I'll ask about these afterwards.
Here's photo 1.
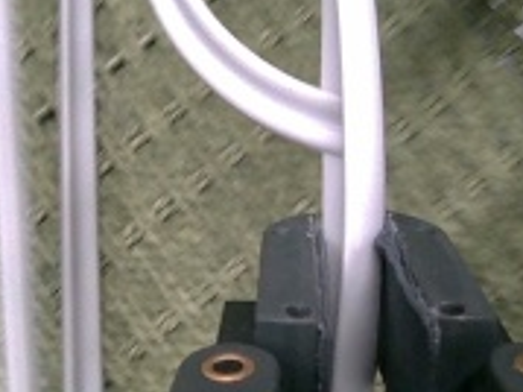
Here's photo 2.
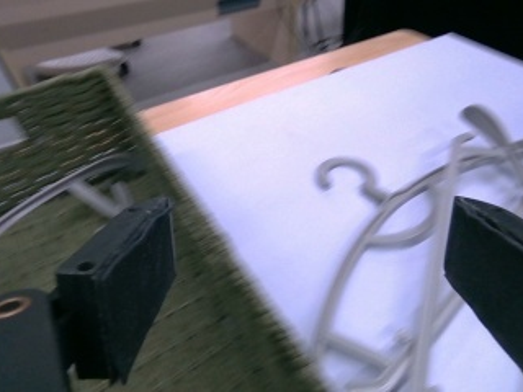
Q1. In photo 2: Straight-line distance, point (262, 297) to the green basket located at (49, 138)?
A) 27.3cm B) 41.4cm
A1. A)

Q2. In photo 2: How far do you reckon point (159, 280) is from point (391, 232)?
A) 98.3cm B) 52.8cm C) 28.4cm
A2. C)

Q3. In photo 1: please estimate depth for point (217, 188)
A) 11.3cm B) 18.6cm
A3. B)

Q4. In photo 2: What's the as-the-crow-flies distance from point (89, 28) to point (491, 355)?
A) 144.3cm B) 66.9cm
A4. A)

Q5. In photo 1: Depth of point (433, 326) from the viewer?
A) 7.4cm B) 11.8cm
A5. A)

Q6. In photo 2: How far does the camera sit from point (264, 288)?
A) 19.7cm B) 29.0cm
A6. B)

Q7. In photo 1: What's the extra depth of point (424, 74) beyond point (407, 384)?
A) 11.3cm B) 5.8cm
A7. A)

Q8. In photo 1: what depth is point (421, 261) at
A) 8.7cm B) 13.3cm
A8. A)

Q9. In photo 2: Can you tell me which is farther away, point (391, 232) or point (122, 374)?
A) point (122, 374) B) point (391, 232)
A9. B)

